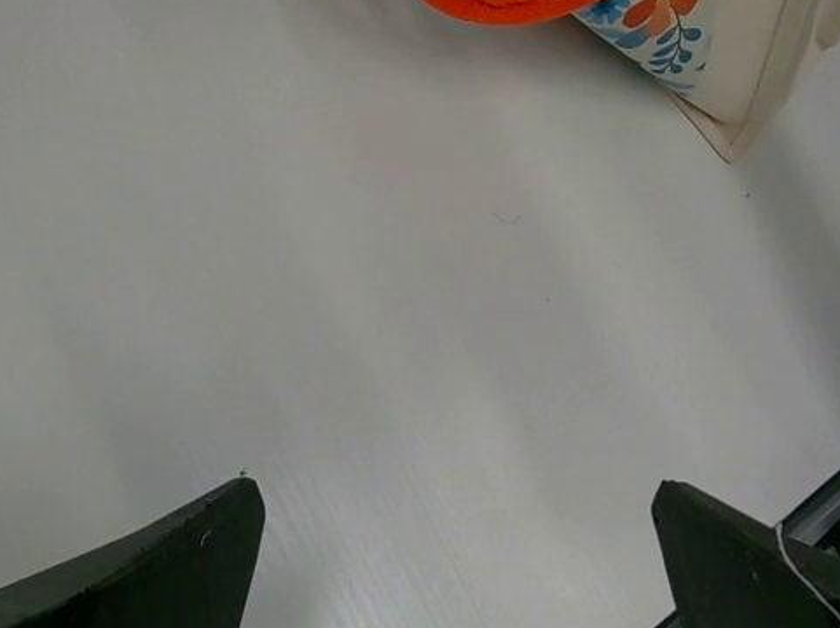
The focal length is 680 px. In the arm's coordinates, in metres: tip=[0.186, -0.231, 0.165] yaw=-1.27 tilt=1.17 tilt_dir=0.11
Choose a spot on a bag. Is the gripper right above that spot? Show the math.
Bag: at (730, 51)
Spot straight below the gripper: (309, 547)
Offset right in the image ≈ 0.211 m
Offset up in the image ≈ 0.293 m
Image right, in the arm's axes = (cos(yaw), sin(yaw)) = (cos(-1.27), sin(-1.27)) = (0.296, -0.955)
Image up, in the arm's axes = (-sin(yaw), cos(yaw)) = (0.955, 0.296)
Move = offset right × image right + offset up × image up = 0.211 × (0.296, -0.955) + 0.293 × (0.955, 0.296) = (0.342, -0.115) m
Target = tip + move = (0.186, -0.231) + (0.342, -0.115) = (0.528, -0.346) m
Length of the move = √(0.342² + (-0.115)²) = 0.361 m
Lined up (within 0.02 m)? 0.361 ≥ 0.02, so no
